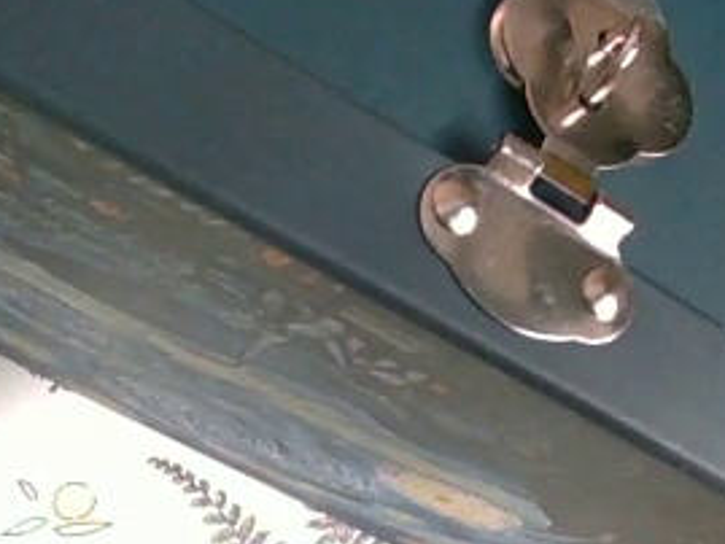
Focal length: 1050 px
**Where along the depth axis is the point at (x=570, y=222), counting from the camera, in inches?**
3.8

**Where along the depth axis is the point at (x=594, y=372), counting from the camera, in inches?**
3.8

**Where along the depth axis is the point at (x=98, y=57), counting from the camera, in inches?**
3.4

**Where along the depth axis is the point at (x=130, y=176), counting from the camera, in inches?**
3.5

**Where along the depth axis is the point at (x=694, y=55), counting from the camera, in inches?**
4.3

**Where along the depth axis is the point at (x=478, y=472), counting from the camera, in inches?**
5.2

